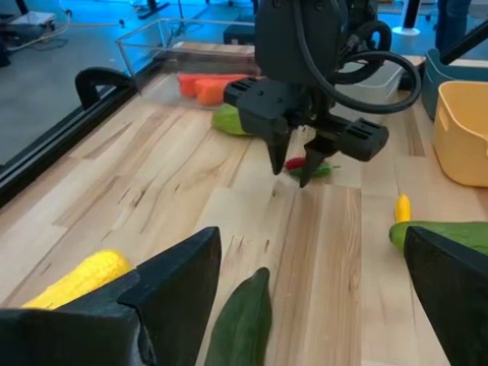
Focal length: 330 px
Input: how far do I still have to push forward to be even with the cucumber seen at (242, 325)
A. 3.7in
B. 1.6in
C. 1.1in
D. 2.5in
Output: A
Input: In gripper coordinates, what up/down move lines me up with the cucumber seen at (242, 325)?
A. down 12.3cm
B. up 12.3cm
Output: A
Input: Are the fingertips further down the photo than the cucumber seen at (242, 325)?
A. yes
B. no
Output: B
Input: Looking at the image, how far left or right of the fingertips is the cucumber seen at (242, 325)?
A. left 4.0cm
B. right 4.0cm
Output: A
